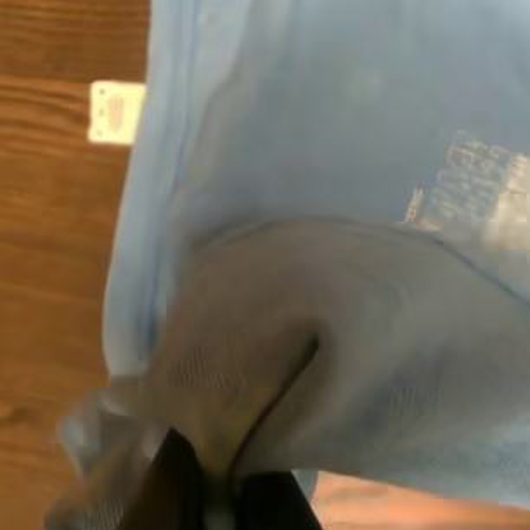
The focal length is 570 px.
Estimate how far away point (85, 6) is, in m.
0.241
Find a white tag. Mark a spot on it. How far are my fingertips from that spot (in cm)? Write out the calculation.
Where the fingertips would meet: at (217, 456), depth ~ 9.5 cm
White tag: at (115, 97), depth ~ 24.6 cm
Ahead = object depth - fingertip depth = 24.6 - 9.5 = 15.1 cm
Right of the fingertips ~ -4.6 cm
Down from the fingertips ~ -10.4 cm
Straight-line distance = sqrt(ahead**2 + right**2 + down**2) = sqrt(15.1**2 + (-4.6)**2 + (-10.4)**2) = 18.9 cm
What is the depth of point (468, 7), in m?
0.208
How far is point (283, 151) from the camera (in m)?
0.229
